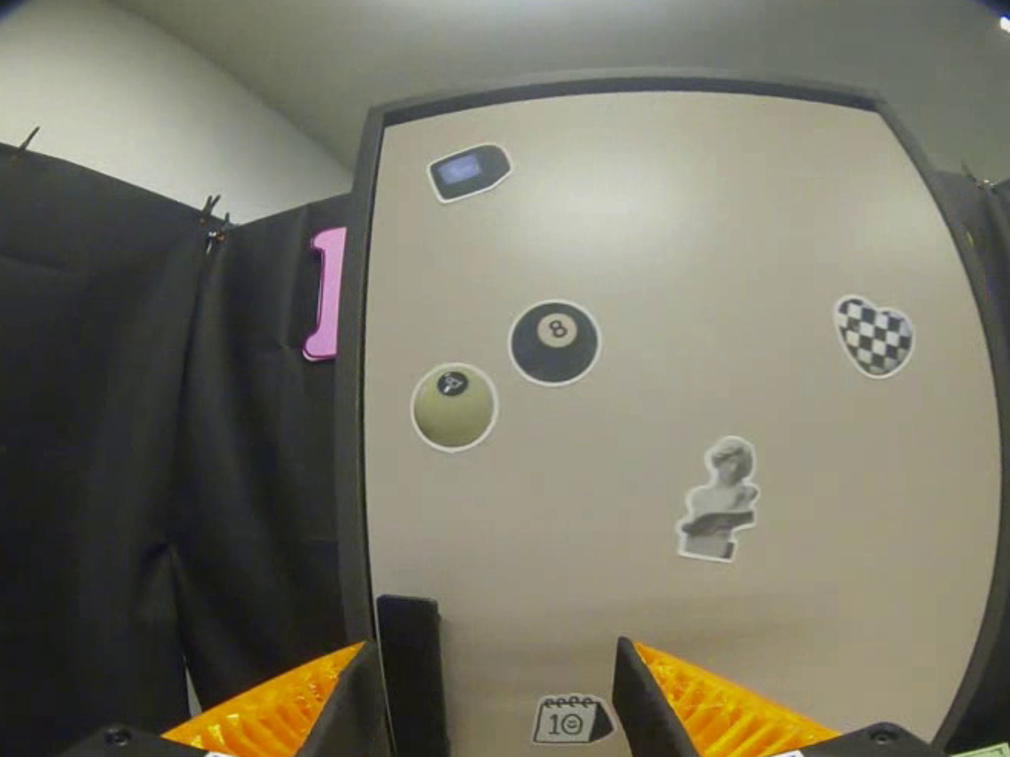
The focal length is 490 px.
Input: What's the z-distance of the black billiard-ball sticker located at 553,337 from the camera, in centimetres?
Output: 21.7
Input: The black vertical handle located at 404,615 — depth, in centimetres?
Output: 20.9
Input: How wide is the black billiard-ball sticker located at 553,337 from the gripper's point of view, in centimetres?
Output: 4.1
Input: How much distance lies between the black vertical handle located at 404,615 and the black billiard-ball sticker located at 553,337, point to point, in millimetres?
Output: 160
